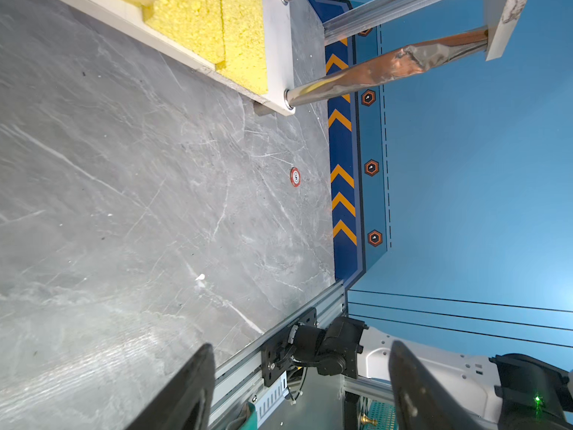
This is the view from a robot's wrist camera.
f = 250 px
Out of point (151, 139) and point (423, 177), the one further from the camera is point (423, 177).
Measured from the camera, point (502, 166) is 56.3 cm away.
From the lens, point (531, 107) is about 53.1 cm away.
Point (260, 376) is at a depth of 43.3 cm.
Along the camera's viewing axis, point (428, 57) is 30.1 cm out.
